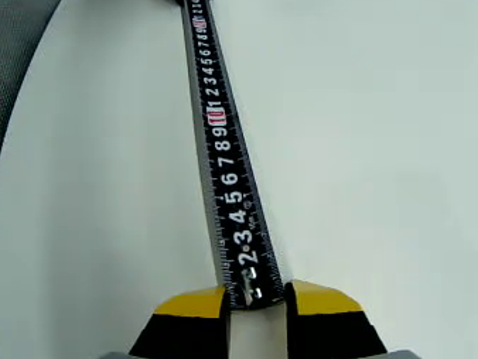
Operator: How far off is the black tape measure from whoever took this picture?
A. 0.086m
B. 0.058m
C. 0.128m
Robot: C.
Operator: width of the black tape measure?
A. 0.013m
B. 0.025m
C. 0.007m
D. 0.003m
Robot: B.
